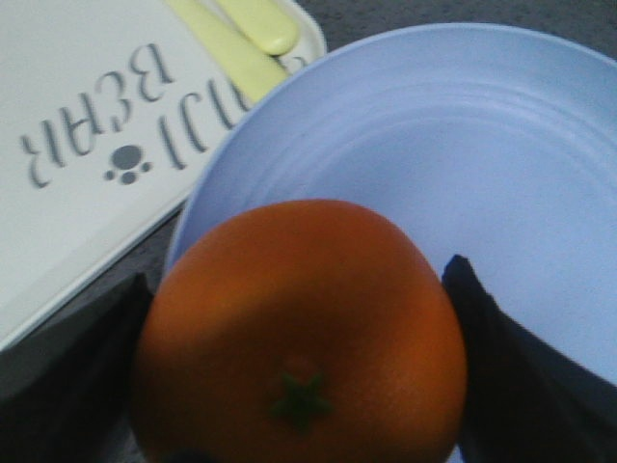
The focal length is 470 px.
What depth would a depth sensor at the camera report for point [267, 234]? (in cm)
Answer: 9.5 cm.
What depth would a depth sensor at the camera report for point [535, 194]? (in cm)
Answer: 20.9 cm.
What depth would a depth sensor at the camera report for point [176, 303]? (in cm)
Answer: 9.1 cm.
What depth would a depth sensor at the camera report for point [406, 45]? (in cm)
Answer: 20.3 cm.
